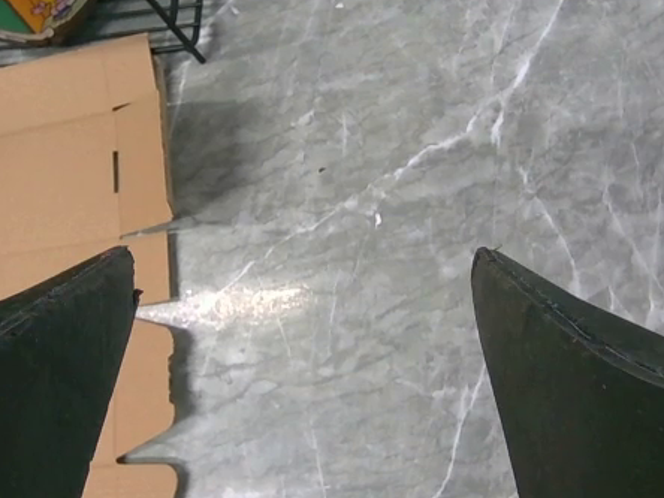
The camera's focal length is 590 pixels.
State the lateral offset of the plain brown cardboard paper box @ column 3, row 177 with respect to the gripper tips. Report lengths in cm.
left: 23.1 centimeters

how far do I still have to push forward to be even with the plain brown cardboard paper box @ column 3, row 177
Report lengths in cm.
roughly 19.9 centimeters

